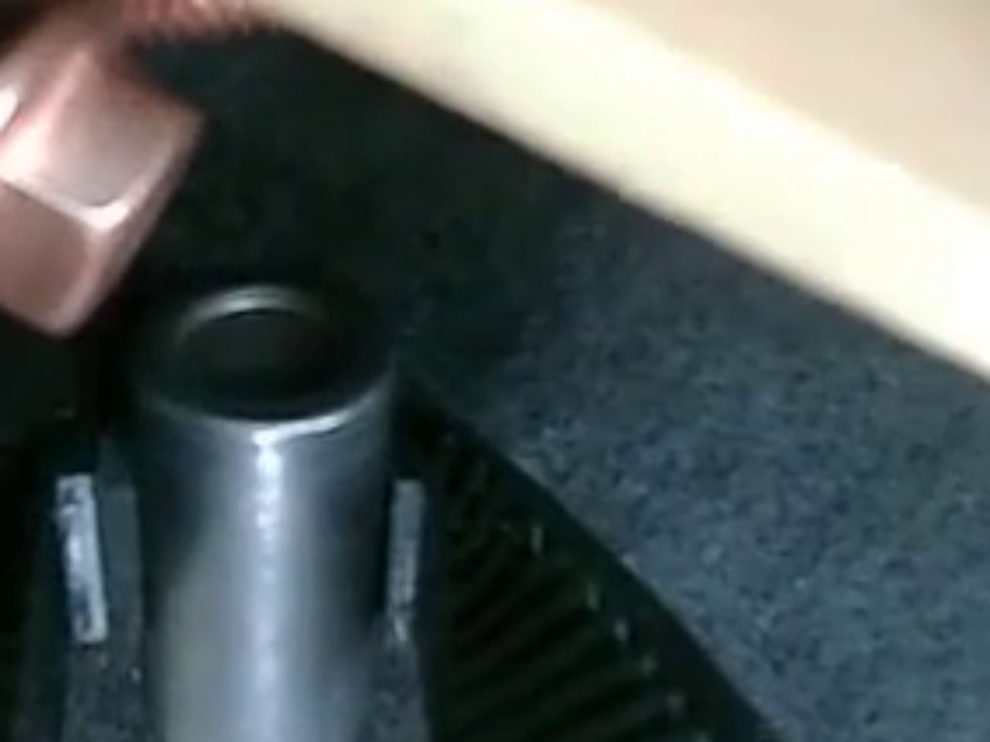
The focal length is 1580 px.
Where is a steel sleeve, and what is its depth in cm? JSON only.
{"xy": [267, 607], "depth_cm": 12.1}
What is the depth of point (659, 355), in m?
0.137
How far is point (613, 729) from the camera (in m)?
0.095
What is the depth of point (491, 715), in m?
0.097
